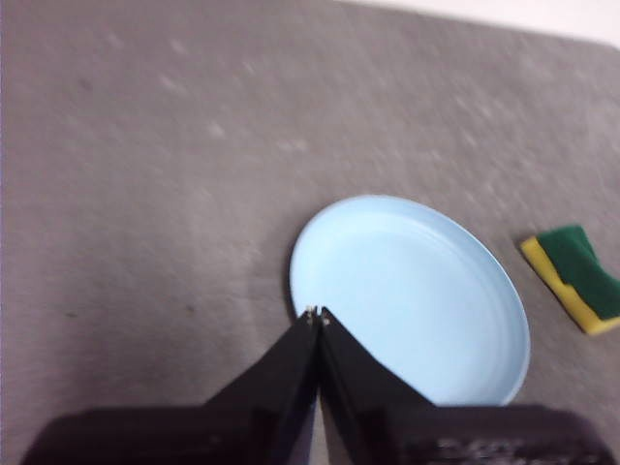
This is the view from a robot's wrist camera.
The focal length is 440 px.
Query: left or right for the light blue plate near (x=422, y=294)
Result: Should be right.
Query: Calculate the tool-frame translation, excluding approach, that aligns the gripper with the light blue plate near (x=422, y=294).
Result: It's 91 mm right and 115 mm down in the gripper's frame.
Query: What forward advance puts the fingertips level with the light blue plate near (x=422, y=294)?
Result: 238 mm along the approach axis.
